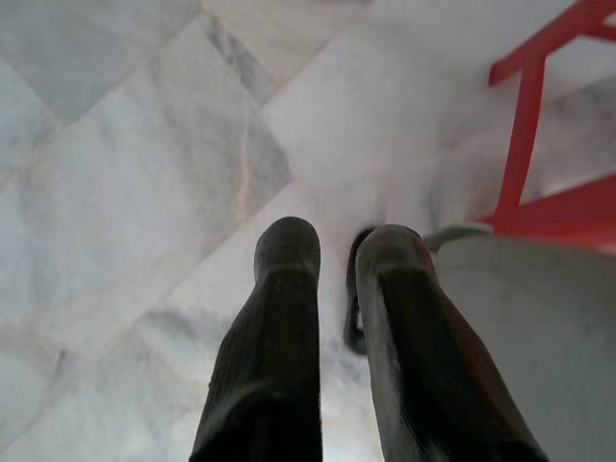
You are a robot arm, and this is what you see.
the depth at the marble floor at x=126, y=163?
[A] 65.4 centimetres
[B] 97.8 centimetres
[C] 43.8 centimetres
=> A
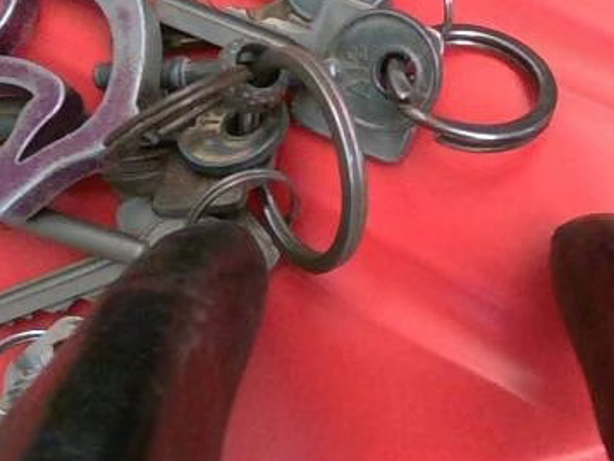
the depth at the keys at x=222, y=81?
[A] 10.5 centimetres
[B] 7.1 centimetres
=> A
